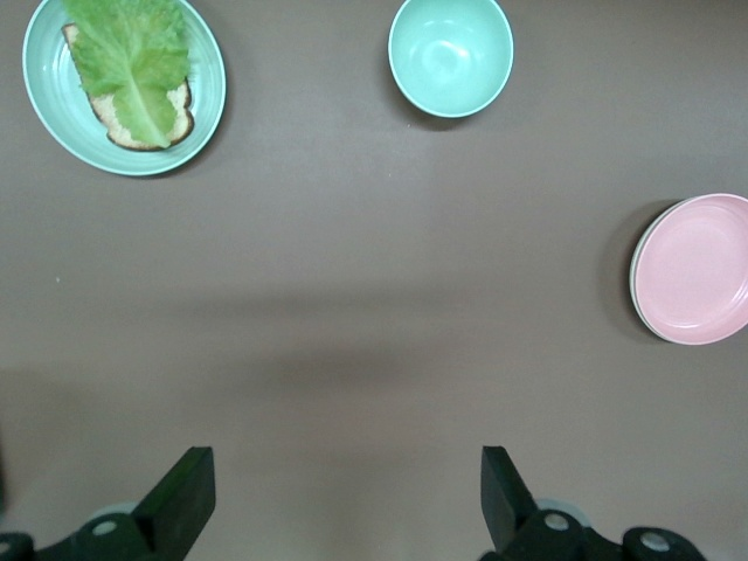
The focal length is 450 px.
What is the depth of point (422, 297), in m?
0.573
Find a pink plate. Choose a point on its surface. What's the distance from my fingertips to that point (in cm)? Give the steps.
Where the fingertips would meet: at (349, 456), depth: about 16.4 cm
Pink plate: at (690, 268), depth: about 60.3 cm
Ahead = object depth - fingertip depth = 60.3 - 16.4 = 43.9 cm
Right of the fingertips: about 43.0 cm
Down from the fingertips: about -8.6 cm
Distance = sqrt(ahead^2 + right^2 + down^2) = sqrt(43.9^2 + 43.0^2 + (-8.6)^2) = 62.0 cm
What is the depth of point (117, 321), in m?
0.537
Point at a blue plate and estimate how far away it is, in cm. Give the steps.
Pixel: (450, 47)
Opposite edges: (389, 59), (512, 59)
Span in pixels = 512 - 389 = 123 px
Actual span: about 13.1 cm
Distance = focal length * actual span / span in pixels = 450 * 13.1 / 123 = 47.9 cm
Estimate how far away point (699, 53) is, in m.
0.555
